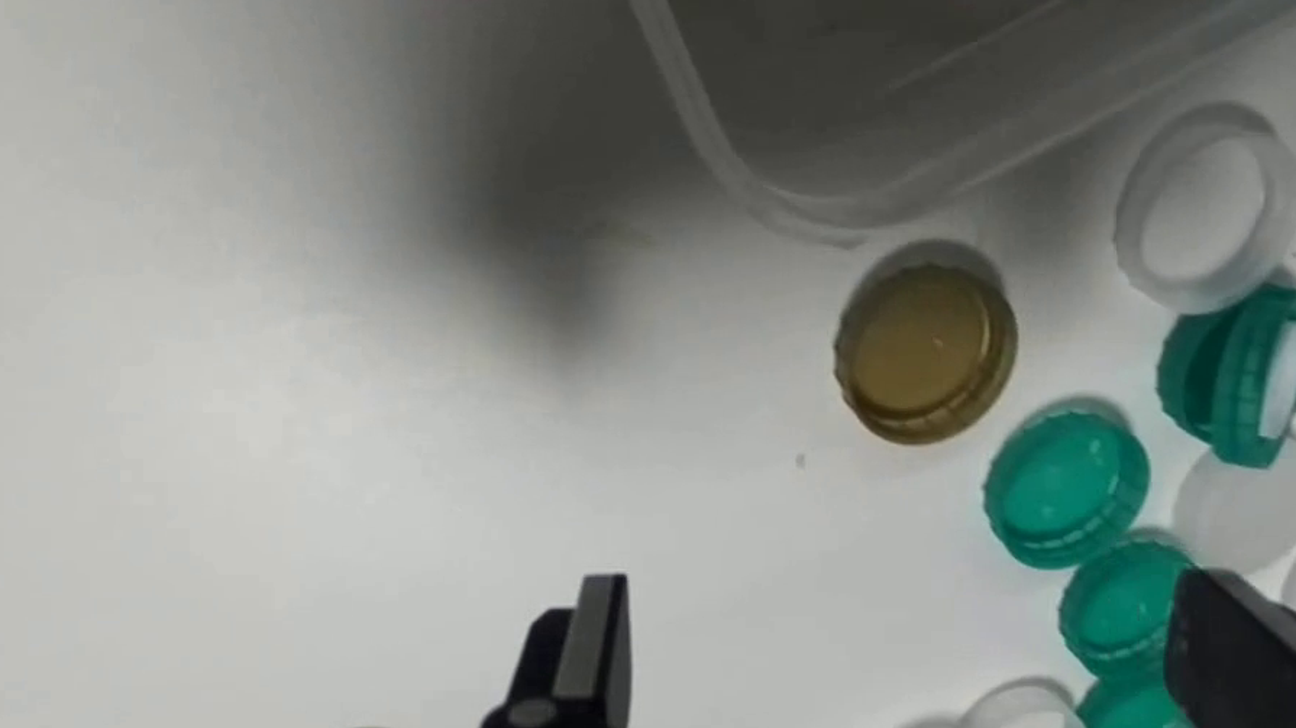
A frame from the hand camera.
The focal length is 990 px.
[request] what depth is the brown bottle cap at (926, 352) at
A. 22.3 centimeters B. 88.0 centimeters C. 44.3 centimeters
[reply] A
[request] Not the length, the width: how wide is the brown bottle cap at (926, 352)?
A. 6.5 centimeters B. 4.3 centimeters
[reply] B
